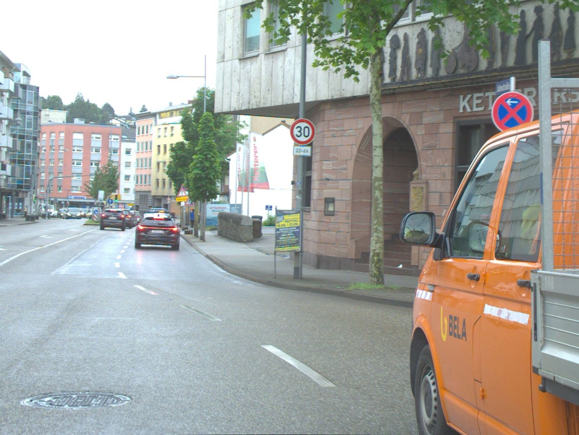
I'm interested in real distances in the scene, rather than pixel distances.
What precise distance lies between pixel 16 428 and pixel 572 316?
469 centimetres

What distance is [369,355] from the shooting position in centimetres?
1221

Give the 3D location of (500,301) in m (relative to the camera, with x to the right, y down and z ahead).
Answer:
(1.00, 0.39, 5.86)

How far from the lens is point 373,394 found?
952 centimetres

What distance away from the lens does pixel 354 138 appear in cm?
3252

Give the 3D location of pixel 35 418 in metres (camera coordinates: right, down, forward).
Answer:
(-1.75, 1.38, 8.54)

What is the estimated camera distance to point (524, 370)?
17.6ft

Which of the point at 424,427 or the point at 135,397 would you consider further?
the point at 135,397

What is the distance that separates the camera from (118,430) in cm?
813

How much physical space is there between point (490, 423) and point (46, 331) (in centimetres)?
911

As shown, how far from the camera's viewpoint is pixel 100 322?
50.8ft

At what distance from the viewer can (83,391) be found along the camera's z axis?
31.4ft

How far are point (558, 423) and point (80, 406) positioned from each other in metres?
4.88

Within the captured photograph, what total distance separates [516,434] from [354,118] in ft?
88.8

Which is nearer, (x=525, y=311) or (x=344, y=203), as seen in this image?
(x=525, y=311)

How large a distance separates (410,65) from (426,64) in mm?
688

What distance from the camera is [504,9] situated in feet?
70.8

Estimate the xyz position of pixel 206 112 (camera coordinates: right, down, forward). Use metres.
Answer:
(-4.79, -5.97, 71.23)

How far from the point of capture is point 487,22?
866 inches

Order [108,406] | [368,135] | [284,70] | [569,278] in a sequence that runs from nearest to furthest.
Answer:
[569,278], [108,406], [368,135], [284,70]

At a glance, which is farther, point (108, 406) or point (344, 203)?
point (344, 203)

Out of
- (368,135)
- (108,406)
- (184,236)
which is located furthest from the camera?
(184,236)

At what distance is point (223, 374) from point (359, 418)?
2.45 metres
